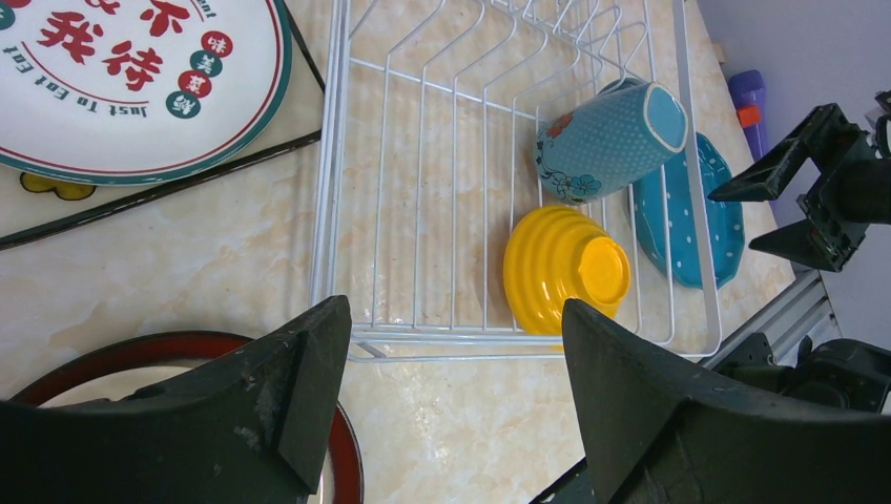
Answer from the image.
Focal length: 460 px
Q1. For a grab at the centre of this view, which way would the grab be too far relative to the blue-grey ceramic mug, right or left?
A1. left

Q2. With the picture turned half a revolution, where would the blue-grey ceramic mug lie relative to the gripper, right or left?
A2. left

